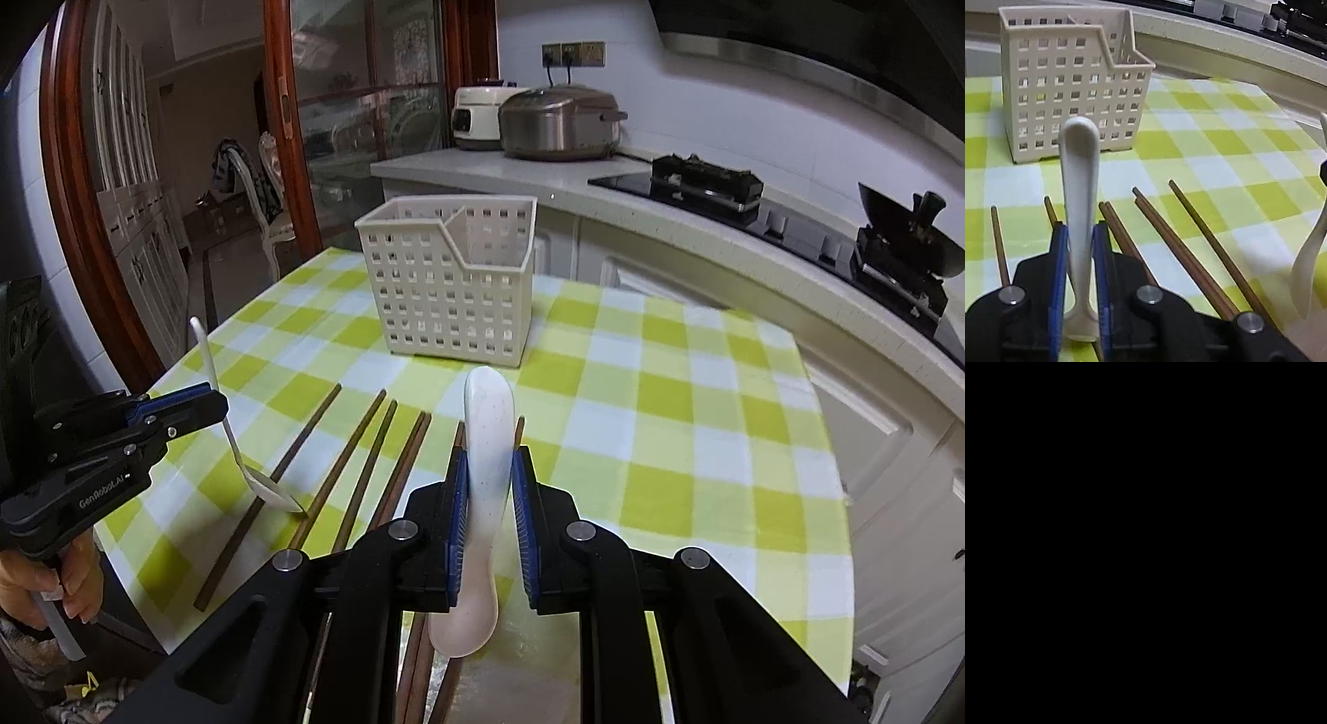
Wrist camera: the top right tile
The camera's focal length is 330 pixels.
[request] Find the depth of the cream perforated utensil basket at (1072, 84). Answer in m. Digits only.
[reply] 0.288
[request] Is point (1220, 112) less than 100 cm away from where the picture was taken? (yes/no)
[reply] Yes.
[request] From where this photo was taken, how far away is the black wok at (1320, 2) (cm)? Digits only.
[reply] 66.4
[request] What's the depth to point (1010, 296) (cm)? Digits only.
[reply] 7.2
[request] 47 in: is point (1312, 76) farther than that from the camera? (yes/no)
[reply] No.
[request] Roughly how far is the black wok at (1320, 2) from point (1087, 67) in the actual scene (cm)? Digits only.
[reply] 72.7
